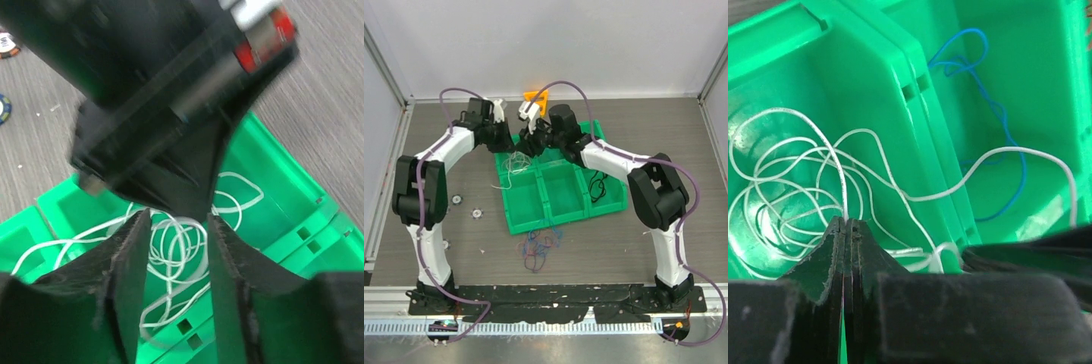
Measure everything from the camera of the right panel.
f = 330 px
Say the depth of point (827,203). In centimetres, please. about 21.4 centimetres
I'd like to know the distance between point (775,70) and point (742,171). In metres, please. about 0.061 metres
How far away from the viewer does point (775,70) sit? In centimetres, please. about 17.8 centimetres
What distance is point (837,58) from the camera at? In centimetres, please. about 16.2 centimetres
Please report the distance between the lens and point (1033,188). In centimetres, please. about 24.9 centimetres
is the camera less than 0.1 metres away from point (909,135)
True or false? false
